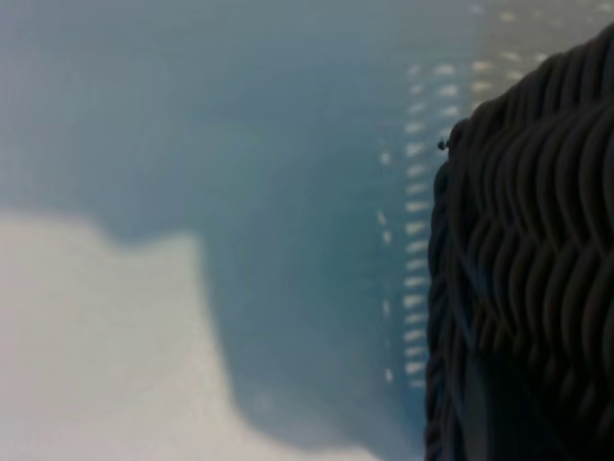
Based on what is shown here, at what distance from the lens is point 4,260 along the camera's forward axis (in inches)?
5.43

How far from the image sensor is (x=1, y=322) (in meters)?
0.141
